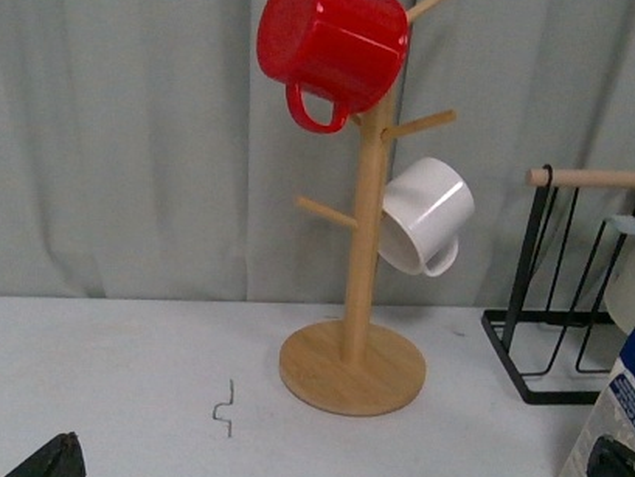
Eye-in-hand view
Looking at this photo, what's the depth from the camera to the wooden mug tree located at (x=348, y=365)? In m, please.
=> 0.522 m or so.
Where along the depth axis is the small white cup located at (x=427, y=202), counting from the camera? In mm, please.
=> I'd estimate 465 mm.
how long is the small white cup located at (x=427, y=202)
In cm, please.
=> I'd guess 8.9 cm.
